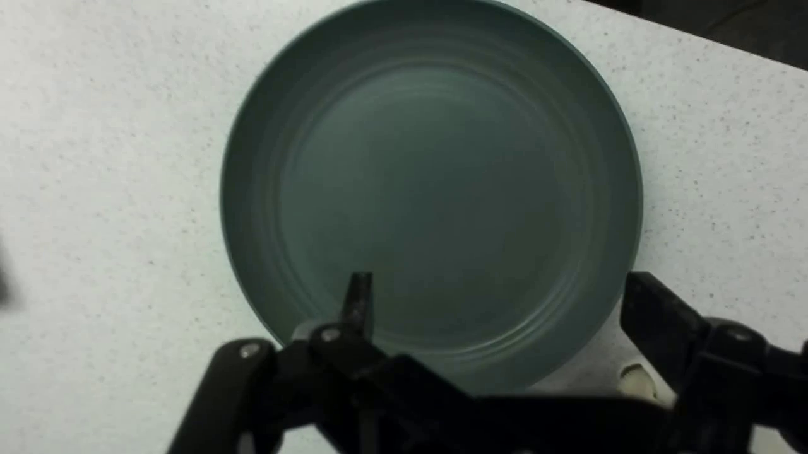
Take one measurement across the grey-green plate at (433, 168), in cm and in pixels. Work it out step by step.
True size ≈ 25.6 cm
Opposite edges: (232, 130), (637, 238)
Size in the image = √((637 − 232)² + (238 − 130)²) = 419 px
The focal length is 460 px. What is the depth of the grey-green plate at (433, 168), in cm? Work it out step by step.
Depth = focal length × true size ÷ size in the image = 460 × 25.6 ÷ 419 = 28.1 cm
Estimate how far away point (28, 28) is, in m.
0.310
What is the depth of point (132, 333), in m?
0.356
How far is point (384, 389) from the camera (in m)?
0.088
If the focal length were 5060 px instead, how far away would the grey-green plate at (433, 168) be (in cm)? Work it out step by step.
Depth = focal length × true size ÷ size in the image = 5060 × 25.6 ÷ 419 = 309.2 cm
